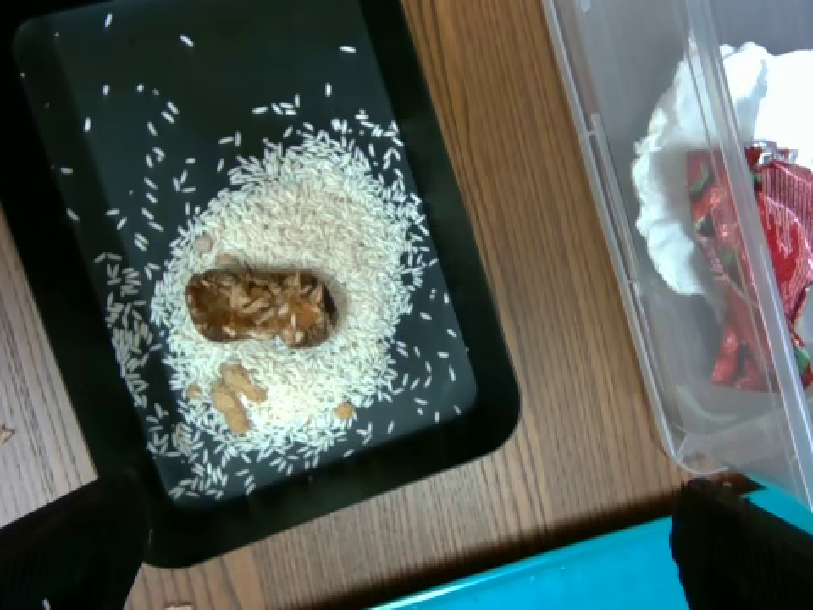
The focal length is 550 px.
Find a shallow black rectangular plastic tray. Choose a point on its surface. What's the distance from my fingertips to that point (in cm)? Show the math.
Where the fingertips would meet: pixel (407, 501), depth: about 9.5 cm
Shallow black rectangular plastic tray: pixel (199, 531), depth: about 26.6 cm
Ahead = object depth - fingertip depth = 26.6 - 9.5 = 17.1 cm
Right of the fingertips: about -10.3 cm
Down from the fingertips: about 7.5 cm
Distance = sqrt(ahead^2 + right^2 + down^2) = sqrt(17.1^2 + (-10.3)^2 + 7.5^2) = 21.3 cm
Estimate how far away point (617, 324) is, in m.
0.31
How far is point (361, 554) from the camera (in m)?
0.29
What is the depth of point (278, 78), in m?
0.28
